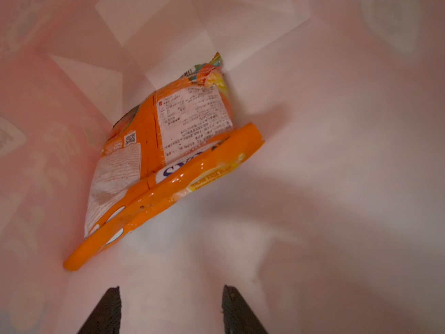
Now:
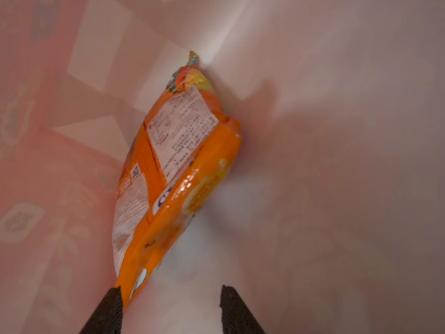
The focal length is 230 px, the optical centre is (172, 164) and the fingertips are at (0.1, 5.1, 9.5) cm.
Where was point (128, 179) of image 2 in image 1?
[119, 143]
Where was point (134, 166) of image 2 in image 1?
[130, 133]
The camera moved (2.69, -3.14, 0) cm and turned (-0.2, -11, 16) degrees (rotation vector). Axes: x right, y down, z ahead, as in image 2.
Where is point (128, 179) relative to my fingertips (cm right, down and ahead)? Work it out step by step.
In image 1: (119, 143)
Lens distortion: small, but non-square pixels can throw off triangulation
Estimated depth: about 18.7 cm
Right of the camera = (x - centre x) * depth / focal length = (128 - 172) * 18.7 / 230 = -3.6 cm
Down from the camera = (y - centre y) * depth / focal length = (179 - 164) * 18.7 / 230 = 1.2 cm
Offset = (right, down, depth) - fingertips = (-3.6, 1.2, 18.7) - (0.1, 5.1, 9.5) = (-3.7, -3.9, 9.2) cm
Between the fingers? no
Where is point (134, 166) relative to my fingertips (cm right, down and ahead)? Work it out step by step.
In image 1: (130, 133)
Lens distortion: small
Corrected for the turn = (130, 133) rotated by (0.2, 11, -16) degrees = (167, 139)
Disparity in x = 167 - 134 = 33 px
Pixels from centre = 167 - 172 = -5 px
Depth = (focal length * move right - pixels from centre * move ahead) / disparity = (230 * 2.69 - (-5) * 0) / 33 = (618.7 - 0) / 33 = 618.7 / 33 = 18.7 cm
Right of the camera = (x - centre x) * depth / focal length = (134 - 172) * 18.7 / 230 = -3.1 cm
Down from the camera = (y - centre y) * depth / focal length = (166 - 164) * 18.7 / 230 = 0.2 cm
Offset = (right, down, depth) - fingertips = (-3.1, 0.2, 18.7) - (0.1, 5.1, 9.5) = (-3.2, -4.9, 9.2) cm
Between the fingers? no
